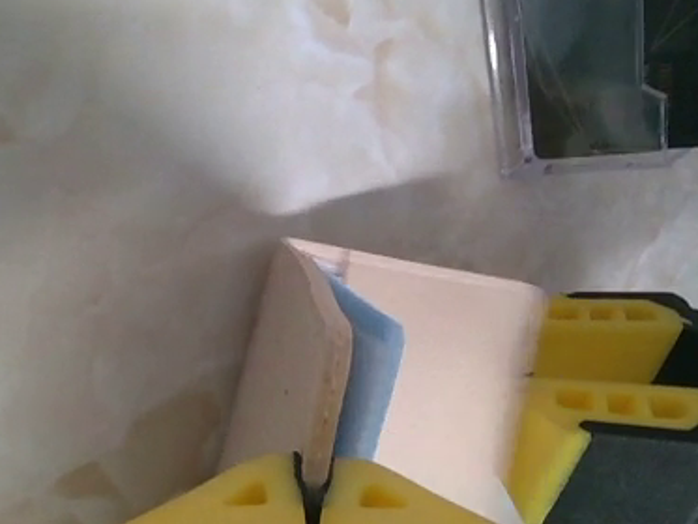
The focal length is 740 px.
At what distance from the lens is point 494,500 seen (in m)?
0.20

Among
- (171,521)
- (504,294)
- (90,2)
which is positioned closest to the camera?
(171,521)

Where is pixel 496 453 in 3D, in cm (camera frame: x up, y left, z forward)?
(-5.1, -3.9, 20.1)

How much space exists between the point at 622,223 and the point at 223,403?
233 millimetres

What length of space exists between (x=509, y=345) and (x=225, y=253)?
0.08m

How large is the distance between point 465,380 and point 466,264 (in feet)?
0.19

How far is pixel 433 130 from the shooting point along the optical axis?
0.684 feet

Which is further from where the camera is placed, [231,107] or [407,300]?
[407,300]

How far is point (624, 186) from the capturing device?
1.078 feet

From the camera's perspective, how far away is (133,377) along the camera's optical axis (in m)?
0.15

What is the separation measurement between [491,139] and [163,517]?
184mm

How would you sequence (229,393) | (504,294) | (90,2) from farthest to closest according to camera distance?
(504,294) > (229,393) > (90,2)

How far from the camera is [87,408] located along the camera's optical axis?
140mm

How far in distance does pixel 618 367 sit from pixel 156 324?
0.15 metres

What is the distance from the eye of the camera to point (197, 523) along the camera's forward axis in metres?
0.07

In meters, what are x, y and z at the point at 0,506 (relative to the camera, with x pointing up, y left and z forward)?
(-0.044, 0.062, 0.130)

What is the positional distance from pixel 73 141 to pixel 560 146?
0.16 meters

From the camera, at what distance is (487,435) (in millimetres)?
198

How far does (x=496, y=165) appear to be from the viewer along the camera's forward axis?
0.24m

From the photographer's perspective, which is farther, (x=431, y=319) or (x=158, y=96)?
(x=431, y=319)

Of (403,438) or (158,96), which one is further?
(403,438)

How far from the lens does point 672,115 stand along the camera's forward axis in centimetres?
21.8

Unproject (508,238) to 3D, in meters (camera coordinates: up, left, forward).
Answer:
(0.008, -0.054, 0.256)
